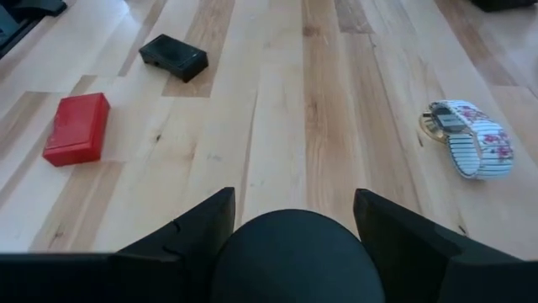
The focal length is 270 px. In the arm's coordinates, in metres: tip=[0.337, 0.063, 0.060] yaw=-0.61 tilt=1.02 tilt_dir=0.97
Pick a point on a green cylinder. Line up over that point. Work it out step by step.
Green cylinder: pixel (295, 252)
Going straight down, the gripper lands at: (288, 258)
Gap right in the image ≈ -0.004 m
Gap up in the image ≈ -0.028 m (measured in the arm's xy plane; from this camera angle, the point appears above the landing spot)
Image right, in the arm's axes = (cos(yaw), sin(yaw)) = (cos(-0.61), sin(-0.61)) = (0.820, -0.573)
Image up, in the arm's axes = (-sin(yaw), cos(yaw)) = (0.573, 0.820)
Move = gap right × image right + gap up × image up = -0.004 × (0.820, -0.573) + (-0.028) × (0.573, 0.820) = (-0.019, -0.021) m
Target = tip + move = (0.337, 0.063) + (-0.019, -0.021) = (0.318, 0.042) m
Distance to move = √((-0.019)² + (-0.021)²) = 0.028 m
Lined up before the move (within 0.02 m)? 0.028 ≥ 0.02, so no
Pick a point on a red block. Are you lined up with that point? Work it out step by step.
Red block: pixel (76, 128)
Going straight down, the gripper lands at: (288, 258)
Gap right in the image ≈ -0.161 m
Gap up in the image ≈ 0.091 m
Image right, in the arm's axes = (cos(yaw), sin(yaw)) = (cos(-0.61), sin(-0.61)) = (0.820, -0.573)
Image up, in the arm's axes = (-sin(yaw), cos(yaw)) = (0.573, 0.820)
Move = gap right × image right + gap up × image up = -0.161 × (0.820, -0.573) + 0.091 × (0.573, 0.820) = (-0.080, 0.167) m
Target = tip + move = (0.337, 0.063) + (-0.080, 0.167) = (0.257, 0.230) m
Distance to move = √((-0.080)² + 0.167²) = 0.185 m
Lined up (within 0.02 m)? 0.185 ≥ 0.02, so no
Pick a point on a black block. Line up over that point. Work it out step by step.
Black block: pixel (174, 56)
Going straight down, the gripper lands at: (288, 258)
Gap right in the image ≈ -0.104 m
Gap up in the image ≈ 0.182 m
Image right, in the arm's axes = (cos(yaw), sin(yaw)) = (cos(-0.61), sin(-0.61)) = (0.820, -0.573)
Image up, in the arm's axes = (-sin(yaw), cos(yaw)) = (0.573, 0.820)
Move = gap right × image right + gap up × image up = -0.104 × (0.820, -0.573) + 0.182 × (0.573, 0.820) = (0.019, 0.209) m
Target = tip + move = (0.337, 0.063) + (0.019, 0.209) = (0.356, 0.272) m
Distance to move = √(0.019² + 0.209²) = 0.210 m
Lined up before the move (within 0.02 m)? 0.210 ≥ 0.02, so no
